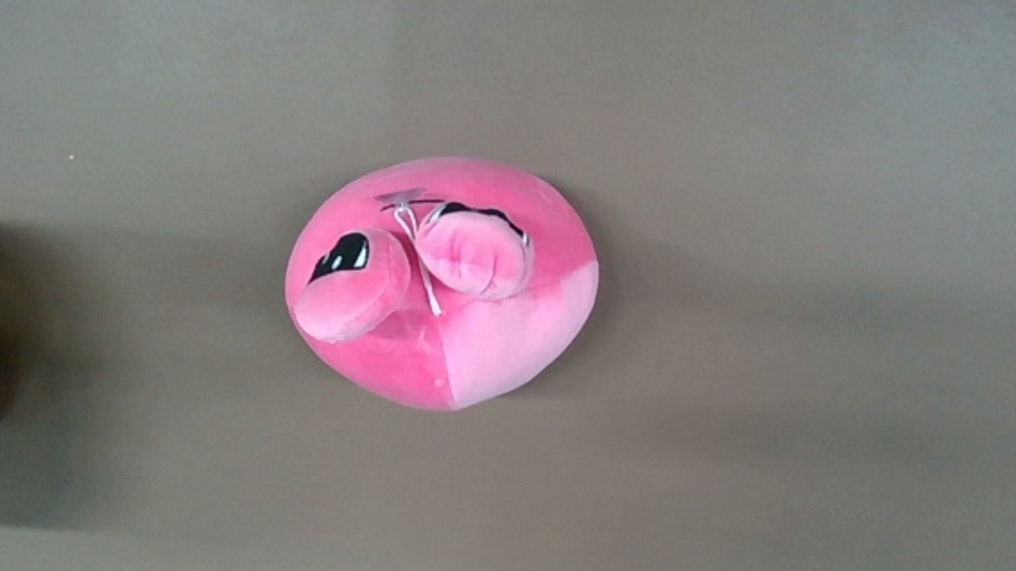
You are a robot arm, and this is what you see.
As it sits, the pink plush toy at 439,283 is 0.195 m tall.
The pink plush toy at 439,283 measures 0.161 m across.
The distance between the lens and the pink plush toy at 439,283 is 0.346 m.
